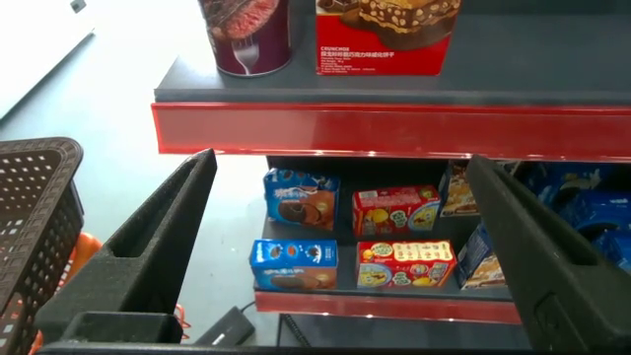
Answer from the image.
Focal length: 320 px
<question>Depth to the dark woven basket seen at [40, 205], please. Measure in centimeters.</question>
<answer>I'd estimate 26.7 cm.</answer>
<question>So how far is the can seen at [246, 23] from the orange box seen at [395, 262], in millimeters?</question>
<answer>It's about 398 mm.</answer>
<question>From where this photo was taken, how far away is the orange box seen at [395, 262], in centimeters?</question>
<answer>It's 49.6 cm away.</answer>
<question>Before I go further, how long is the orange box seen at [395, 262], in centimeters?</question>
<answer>Around 15.0 cm, longest side.</answer>
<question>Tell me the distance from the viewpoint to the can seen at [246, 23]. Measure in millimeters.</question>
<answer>Maybe 227 mm.</answer>
